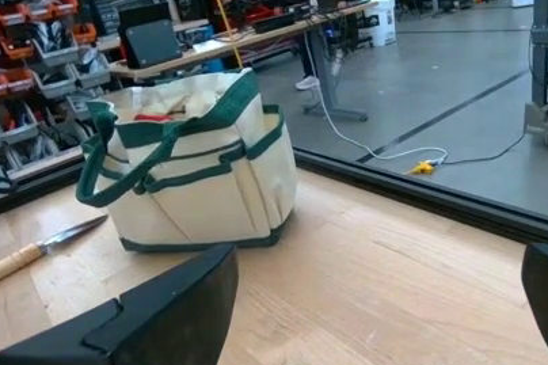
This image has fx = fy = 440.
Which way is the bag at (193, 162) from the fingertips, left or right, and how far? Left: 0.125 m
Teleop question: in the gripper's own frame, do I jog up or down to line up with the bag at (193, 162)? Down
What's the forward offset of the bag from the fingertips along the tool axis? 0.238 m
